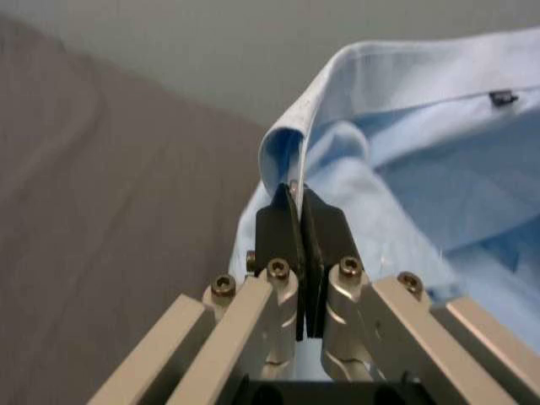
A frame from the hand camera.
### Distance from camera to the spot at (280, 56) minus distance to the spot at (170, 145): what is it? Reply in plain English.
Relative to the camera, the spot at (280, 56) is deeper than the spot at (170, 145) by 10.6 centimetres.

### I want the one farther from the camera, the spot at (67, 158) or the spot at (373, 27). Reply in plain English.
Looking at the spot at (67, 158) and the spot at (373, 27), the one further back is the spot at (373, 27).

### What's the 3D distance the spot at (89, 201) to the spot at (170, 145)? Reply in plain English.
The vector from the spot at (89, 201) to the spot at (170, 145) has a length of 12.2 centimetres.

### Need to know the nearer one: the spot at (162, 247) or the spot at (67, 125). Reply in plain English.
Looking at the spot at (162, 247) and the spot at (67, 125), the camera sits closer to the spot at (162, 247).

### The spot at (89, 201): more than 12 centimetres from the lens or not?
Yes

